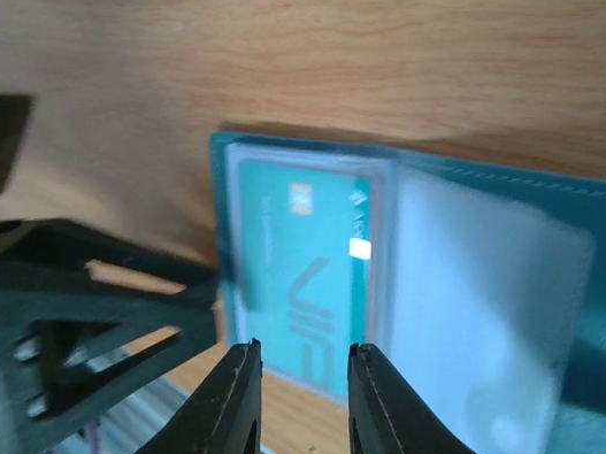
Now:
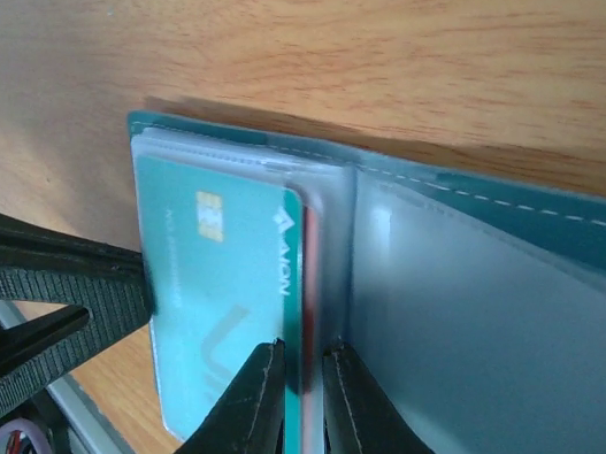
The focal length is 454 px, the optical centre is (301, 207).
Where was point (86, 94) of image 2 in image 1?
[148, 90]
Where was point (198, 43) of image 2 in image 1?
[265, 56]
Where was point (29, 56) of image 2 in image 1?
[81, 57]
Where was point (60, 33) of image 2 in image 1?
[122, 40]
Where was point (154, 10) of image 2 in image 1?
[225, 30]
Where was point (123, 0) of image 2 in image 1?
[195, 20]
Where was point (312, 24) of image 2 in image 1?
[358, 50]
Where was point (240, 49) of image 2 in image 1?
[302, 63]
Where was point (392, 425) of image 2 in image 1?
on the gripper
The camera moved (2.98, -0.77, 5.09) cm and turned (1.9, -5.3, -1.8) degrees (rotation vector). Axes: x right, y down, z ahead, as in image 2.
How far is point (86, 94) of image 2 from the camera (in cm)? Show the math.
In image 1: (148, 90)
Lens distortion: small
Corrected for the turn = (148, 90) rotated by (-1.9, 5.3, 1.8) degrees = (198, 105)
Disparity in x = 198 - 86 = 112 px
Pixels from centre = 198 - 301 = -103 px
Depth = (focal length * move right - pixels from centre * move ahead) / disparity = (454 * 2.98 - (-103) * 5.09) / 112 = (1352.92 - (-524.27)) / 112 = 1877.19 / 112 = 16.8 cm
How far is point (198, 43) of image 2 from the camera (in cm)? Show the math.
In image 1: (265, 56)
Lens distortion: small
Corrected for the turn = (265, 56) rotated by (-1.9, 5.3, 1.8) degrees = (312, 73)
Disparity in x = 312 - 198 = 114 px
Pixels from centre = 312 - 301 = 11 px
Depth = (focal length * move right - pixels from centre * move ahead) / disparity = (454 * 2.98 - 11 * 5.09) / 114 = (1352.92 - 55.99) / 114 = 1296.93 / 114 = 11.4 cm
